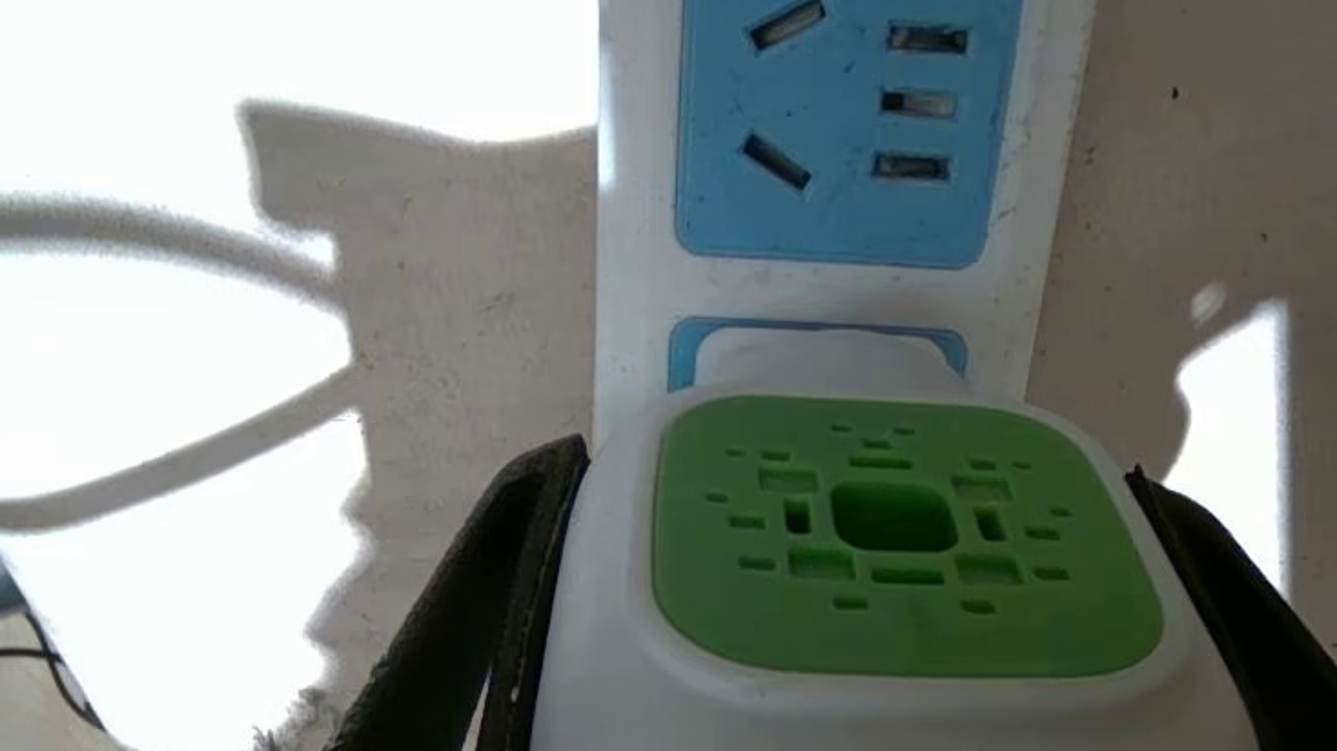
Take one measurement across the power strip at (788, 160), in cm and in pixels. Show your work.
Actual span ~ 5.7 cm
Edges: (599, 158), (1063, 163)
Span in pixels = sqrt((1063 - 599)**2 + (163 - 158)**2) = 464 px
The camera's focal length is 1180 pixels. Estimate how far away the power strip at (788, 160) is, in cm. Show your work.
Distance = focal length * actual span / span in pixels = 1180 * 5.7 / 464 = 14.5 cm
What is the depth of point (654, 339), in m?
0.152
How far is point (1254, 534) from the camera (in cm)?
19.1
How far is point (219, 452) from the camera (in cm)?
17.9
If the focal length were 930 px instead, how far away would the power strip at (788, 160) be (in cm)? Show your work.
Distance = focal length * actual span / span in pixels = 930 * 5.7 / 464 = 11.4 cm
